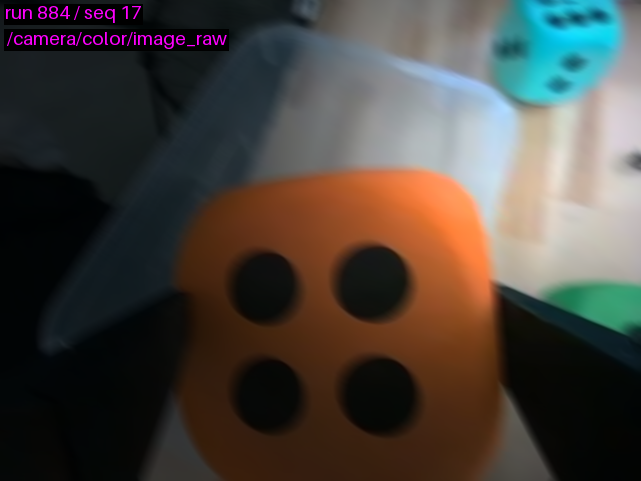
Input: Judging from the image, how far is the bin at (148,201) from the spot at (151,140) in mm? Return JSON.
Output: {"result_mm": 1297}
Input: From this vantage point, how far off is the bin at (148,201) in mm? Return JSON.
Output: {"result_mm": 248}
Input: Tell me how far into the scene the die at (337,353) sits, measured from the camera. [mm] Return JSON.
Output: {"result_mm": 99}
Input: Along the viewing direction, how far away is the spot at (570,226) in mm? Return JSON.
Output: {"result_mm": 391}
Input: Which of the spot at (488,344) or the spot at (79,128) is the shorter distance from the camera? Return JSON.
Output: {"result": "spot at (488,344)"}
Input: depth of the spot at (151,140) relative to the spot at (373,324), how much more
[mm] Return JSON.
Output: {"result_mm": 1322}
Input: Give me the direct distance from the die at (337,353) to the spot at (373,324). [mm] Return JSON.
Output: {"result_mm": 11}
